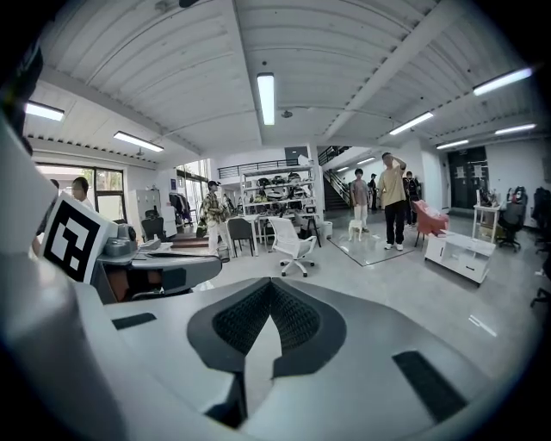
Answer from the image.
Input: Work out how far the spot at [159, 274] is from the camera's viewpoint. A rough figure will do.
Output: It's roughly 0.1m from the lens.
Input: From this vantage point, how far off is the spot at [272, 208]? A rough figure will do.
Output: It's about 3.5m away.
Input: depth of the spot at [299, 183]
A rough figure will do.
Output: The camera is 3.1m from the spot at [299, 183].
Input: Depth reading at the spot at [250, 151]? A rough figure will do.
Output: Depth: 3.6m.
